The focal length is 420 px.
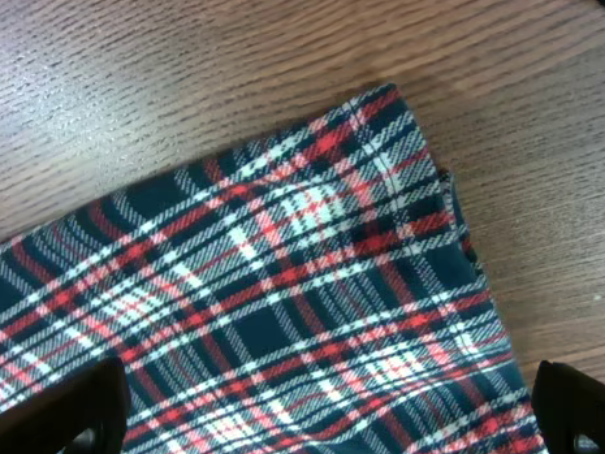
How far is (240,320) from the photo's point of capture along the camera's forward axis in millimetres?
176

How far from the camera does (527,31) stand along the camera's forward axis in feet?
0.405

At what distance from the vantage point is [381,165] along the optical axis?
130 mm

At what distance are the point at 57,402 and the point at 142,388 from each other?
136mm

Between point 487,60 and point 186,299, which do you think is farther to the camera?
point 186,299

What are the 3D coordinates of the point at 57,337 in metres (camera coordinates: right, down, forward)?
(-0.105, 0.048, 0.191)

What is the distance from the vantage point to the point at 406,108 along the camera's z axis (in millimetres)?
120

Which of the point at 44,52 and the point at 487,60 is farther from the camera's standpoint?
the point at 44,52

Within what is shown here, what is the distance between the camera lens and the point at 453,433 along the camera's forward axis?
0.175 metres

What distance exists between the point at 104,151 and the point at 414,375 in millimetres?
148

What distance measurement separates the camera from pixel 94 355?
0.197 metres

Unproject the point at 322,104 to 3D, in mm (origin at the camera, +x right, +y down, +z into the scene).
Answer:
(7, -42, 143)

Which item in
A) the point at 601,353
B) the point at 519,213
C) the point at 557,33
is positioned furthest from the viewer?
the point at 601,353

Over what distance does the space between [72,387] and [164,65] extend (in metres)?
0.108

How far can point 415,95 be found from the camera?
13.7cm

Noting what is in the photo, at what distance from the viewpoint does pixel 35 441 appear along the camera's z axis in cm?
6.8

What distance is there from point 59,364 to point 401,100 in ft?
0.614

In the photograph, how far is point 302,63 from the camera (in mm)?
139

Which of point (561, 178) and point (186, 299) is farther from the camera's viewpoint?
point (186, 299)

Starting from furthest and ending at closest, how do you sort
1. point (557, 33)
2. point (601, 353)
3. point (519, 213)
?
point (601, 353)
point (519, 213)
point (557, 33)

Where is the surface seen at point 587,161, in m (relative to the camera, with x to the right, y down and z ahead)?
(0.099, -0.023, 0.137)

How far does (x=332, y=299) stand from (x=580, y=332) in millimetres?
107
